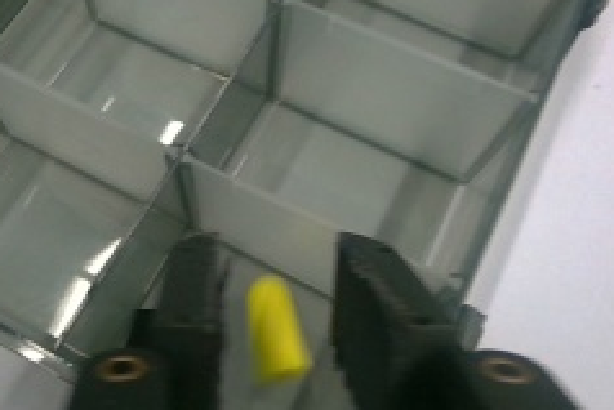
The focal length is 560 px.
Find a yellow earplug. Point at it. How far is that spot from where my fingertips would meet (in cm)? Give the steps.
Where the fingertips would meet: at (277, 282), depth ~ 11.4 cm
Yellow earplug: at (277, 328), depth ~ 13.4 cm
Forward = object depth - fingertip depth = 13.4 - 11.4 = 2.0 cm
Right of the fingertips ~ 0.2 cm
Down from the fingertips ~ 1.2 cm
Straight-line distance = sqrt(forward**2 + right**2 + down**2) = sqrt(2.0**2 + 0.2**2 + 1.2**2) = 2.3 cm
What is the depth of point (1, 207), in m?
0.161
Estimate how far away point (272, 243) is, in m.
0.138
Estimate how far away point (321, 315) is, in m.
0.149
